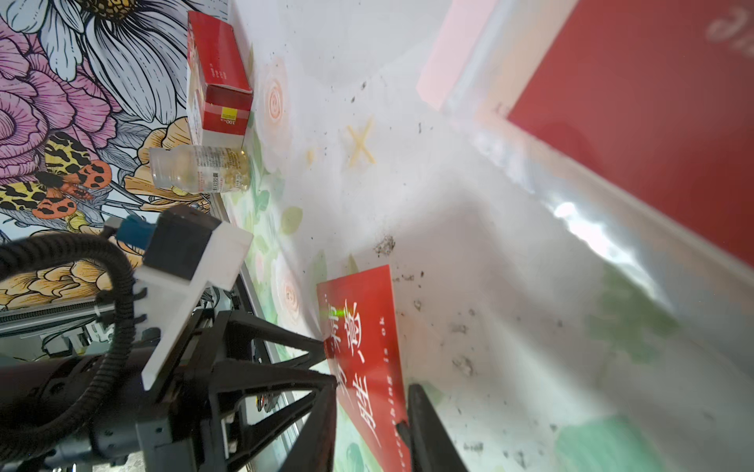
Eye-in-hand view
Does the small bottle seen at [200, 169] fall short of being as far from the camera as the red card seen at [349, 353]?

No.

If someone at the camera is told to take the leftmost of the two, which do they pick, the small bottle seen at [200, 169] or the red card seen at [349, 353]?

The small bottle.

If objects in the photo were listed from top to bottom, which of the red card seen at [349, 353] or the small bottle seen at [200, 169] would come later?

The red card.

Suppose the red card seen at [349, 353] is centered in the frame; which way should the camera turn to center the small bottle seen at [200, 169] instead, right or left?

Left.

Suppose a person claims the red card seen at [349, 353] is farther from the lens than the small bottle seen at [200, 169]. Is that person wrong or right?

Wrong.

